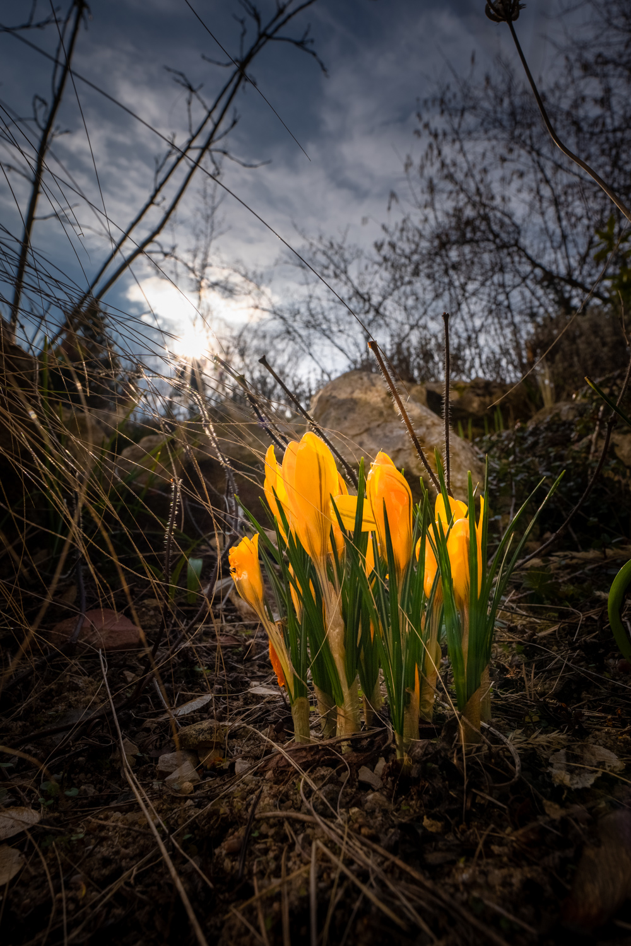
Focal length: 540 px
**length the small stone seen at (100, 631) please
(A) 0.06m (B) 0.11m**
(A) 0.06m

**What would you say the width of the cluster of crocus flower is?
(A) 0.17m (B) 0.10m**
(B) 0.10m

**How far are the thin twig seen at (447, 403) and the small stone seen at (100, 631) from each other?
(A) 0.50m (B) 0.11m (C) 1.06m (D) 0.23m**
(D) 0.23m

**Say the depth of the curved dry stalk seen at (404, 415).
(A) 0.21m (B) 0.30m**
(A) 0.21m

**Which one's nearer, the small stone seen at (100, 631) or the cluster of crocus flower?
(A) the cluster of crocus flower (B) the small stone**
(A) the cluster of crocus flower

